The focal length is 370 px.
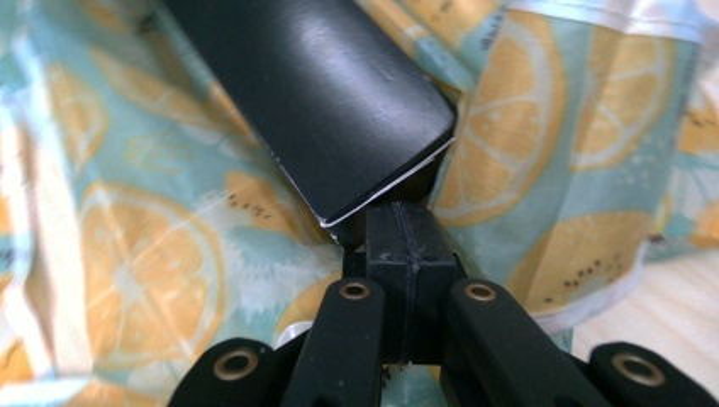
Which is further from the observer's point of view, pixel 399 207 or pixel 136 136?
pixel 136 136

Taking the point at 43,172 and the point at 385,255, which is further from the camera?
the point at 43,172

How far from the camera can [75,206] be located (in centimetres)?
12.9

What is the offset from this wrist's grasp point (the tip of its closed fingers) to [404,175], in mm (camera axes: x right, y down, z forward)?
(6, -16, 12)

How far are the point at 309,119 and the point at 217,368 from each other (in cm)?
10.8

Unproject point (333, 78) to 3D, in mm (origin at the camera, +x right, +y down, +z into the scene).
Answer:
(-10, -49, 147)

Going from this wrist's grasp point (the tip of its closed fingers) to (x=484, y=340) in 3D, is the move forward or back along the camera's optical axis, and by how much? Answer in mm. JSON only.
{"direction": "back", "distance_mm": 56}

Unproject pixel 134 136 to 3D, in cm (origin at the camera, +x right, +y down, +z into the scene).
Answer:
(-8.5, -2.5, 14.0)

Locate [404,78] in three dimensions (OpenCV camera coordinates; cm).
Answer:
(1.7, -4.8, 14.1)

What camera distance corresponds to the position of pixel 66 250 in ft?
0.411

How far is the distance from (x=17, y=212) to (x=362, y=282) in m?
0.140

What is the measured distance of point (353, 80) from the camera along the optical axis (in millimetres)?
145

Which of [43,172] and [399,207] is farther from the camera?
[43,172]

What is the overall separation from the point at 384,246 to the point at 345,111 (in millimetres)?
77

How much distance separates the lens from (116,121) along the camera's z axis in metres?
0.143

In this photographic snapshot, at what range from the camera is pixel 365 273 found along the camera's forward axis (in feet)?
0.276

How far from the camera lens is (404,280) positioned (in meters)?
0.076

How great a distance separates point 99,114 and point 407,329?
5.67 inches

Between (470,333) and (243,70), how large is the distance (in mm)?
141

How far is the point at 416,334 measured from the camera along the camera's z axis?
0.078 metres

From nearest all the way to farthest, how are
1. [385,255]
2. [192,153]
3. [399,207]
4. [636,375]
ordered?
[636,375]
[385,255]
[399,207]
[192,153]

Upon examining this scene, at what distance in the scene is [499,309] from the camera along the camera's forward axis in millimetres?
64

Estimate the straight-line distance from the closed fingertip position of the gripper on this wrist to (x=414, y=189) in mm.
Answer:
20

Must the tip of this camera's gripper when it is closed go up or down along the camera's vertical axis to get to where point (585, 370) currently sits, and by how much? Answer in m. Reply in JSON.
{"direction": "down", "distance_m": 0.019}

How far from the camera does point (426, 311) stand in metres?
0.077

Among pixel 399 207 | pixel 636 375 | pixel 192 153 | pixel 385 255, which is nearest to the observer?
pixel 636 375

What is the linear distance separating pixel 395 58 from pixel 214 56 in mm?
80
